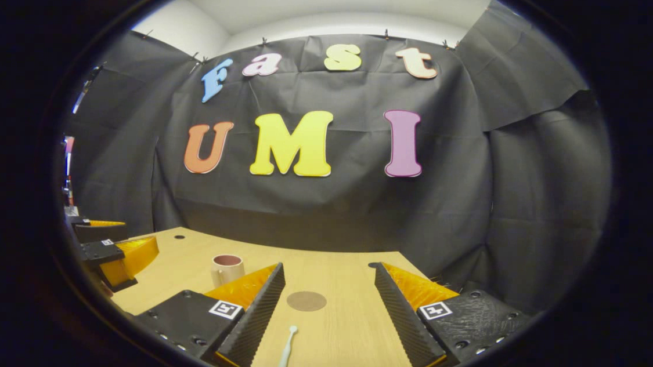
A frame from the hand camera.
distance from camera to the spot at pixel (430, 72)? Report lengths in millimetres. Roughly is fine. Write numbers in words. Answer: Six hundred ninety-two millimetres.
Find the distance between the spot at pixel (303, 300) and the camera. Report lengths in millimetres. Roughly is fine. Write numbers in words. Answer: Three hundred forty-nine millimetres.
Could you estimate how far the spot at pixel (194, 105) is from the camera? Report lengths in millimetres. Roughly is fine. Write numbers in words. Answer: Nine hundred two millimetres.
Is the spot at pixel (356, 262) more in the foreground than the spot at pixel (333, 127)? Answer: Yes.
